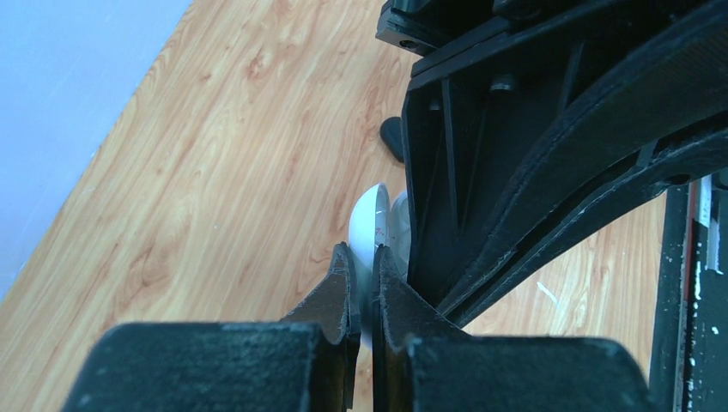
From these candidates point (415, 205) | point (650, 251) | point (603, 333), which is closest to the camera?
point (415, 205)

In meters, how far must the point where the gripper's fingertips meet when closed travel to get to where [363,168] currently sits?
0.32

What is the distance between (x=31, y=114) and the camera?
0.40 metres

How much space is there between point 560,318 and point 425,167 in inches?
13.90

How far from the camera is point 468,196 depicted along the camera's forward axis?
0.358ft

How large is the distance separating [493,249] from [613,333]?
389 millimetres

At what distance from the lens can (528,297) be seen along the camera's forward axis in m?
0.41

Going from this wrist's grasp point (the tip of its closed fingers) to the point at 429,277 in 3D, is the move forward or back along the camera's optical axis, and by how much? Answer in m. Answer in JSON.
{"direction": "back", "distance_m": 0.026}

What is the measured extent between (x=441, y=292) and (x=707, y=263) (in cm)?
46.0

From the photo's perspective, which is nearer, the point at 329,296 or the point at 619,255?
the point at 329,296

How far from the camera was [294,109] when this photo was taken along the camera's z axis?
498mm

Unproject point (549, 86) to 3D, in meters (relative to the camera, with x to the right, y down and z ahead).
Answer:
(0.042, -0.029, 0.087)

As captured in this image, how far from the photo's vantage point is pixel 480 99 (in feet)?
0.35

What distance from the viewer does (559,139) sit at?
0.231 feet

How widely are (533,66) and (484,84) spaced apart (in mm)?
17

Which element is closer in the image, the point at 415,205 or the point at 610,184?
the point at 610,184

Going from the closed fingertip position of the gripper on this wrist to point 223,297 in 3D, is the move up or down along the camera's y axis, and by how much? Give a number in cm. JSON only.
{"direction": "down", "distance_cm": 8.3}

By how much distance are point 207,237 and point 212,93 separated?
0.21m

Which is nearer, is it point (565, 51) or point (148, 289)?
point (565, 51)

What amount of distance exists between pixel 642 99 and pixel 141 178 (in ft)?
1.76

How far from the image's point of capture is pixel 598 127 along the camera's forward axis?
2.63 inches

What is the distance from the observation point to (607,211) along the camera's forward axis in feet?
0.30

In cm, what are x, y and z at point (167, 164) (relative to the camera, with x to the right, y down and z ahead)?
(-26.3, -5.9, 47.9)

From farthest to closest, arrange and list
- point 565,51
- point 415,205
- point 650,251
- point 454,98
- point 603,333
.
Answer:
point 650,251 > point 603,333 > point 415,205 > point 454,98 > point 565,51

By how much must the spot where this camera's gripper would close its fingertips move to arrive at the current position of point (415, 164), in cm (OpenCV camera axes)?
(1.6, -3.3, -2.3)

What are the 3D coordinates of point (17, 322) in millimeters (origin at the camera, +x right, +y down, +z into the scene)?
(-404, 129, 420)

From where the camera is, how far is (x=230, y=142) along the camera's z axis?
0.49 meters
